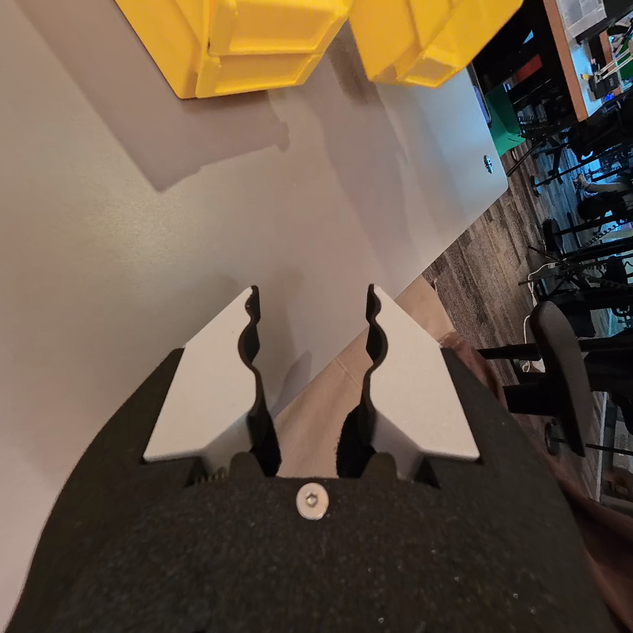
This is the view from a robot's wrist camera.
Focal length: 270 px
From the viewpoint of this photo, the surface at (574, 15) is 45.4 inches away.
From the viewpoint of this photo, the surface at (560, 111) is 49.9 inches away.
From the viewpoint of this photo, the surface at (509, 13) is 8.9 inches away.
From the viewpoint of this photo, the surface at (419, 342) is 3.8 inches away.
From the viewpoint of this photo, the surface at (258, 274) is 7.4 inches away.
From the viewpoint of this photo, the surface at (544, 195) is 127.1 inches away.
